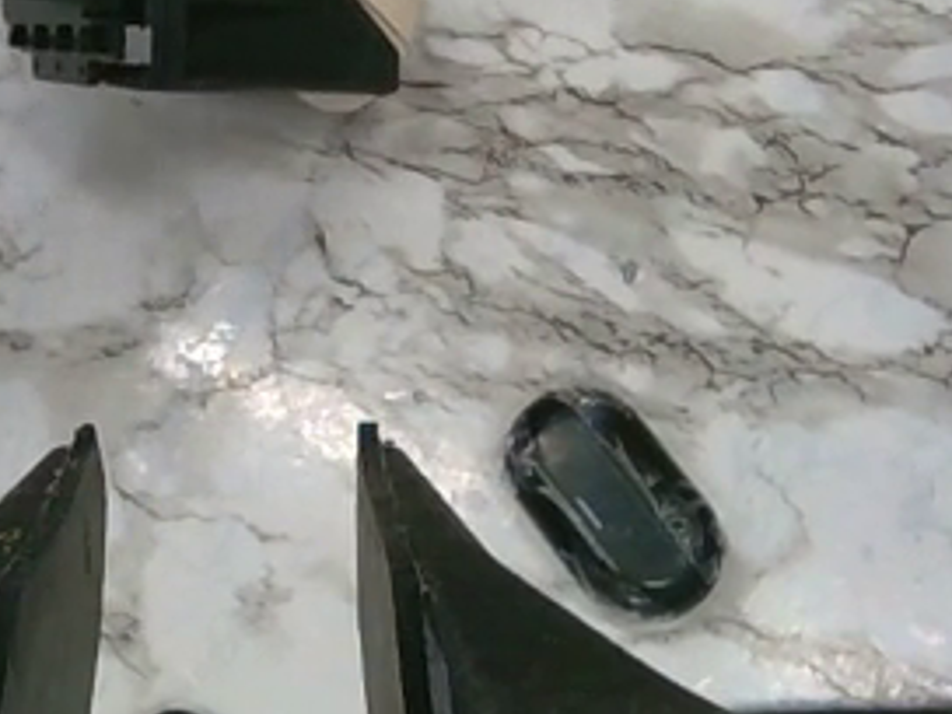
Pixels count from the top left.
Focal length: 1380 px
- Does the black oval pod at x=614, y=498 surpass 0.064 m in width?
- no
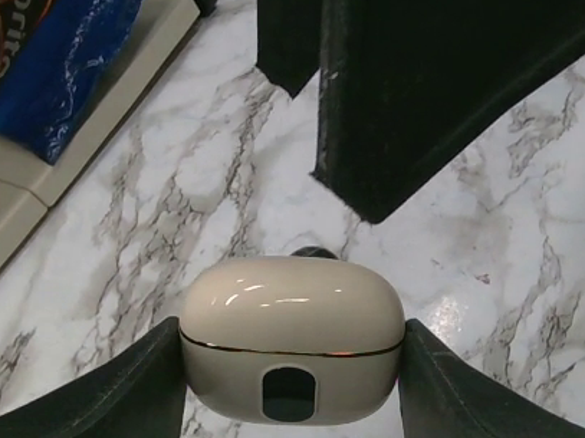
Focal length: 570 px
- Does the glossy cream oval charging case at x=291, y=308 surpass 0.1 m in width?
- no
